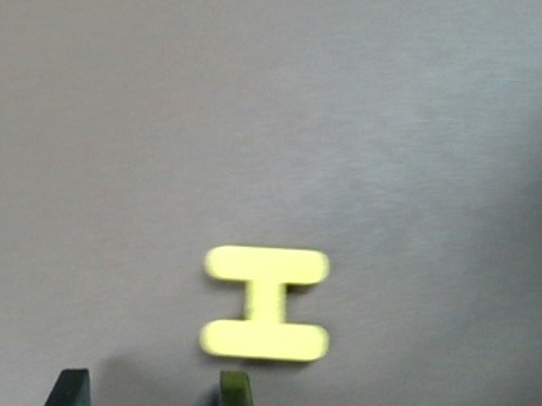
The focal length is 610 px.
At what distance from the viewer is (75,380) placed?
148 mm

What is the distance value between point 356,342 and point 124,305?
6.5cm

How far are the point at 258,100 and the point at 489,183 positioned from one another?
0.235ft

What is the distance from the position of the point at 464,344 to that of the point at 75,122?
0.423 feet

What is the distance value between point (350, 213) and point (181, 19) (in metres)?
0.082

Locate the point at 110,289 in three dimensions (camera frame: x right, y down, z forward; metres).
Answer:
(-0.046, 0.025, 0.168)

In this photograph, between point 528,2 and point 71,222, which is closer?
point 71,222

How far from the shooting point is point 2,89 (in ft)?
0.597

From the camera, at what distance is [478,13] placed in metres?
0.201

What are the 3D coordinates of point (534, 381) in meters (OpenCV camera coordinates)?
(0.069, 0.047, 0.171)

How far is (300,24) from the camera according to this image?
19.5 cm

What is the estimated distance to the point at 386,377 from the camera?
0.168 meters

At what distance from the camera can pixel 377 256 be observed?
6.95 inches

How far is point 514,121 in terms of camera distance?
0.191m

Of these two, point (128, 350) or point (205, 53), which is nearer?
point (128, 350)

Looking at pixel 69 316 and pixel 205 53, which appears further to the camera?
pixel 205 53

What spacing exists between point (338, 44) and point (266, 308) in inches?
3.42

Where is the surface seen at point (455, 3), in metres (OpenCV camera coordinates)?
(0.058, -0.064, 0.201)

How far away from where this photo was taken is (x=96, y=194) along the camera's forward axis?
17.5cm

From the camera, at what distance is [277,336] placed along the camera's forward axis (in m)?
0.160

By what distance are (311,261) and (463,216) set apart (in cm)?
4.8
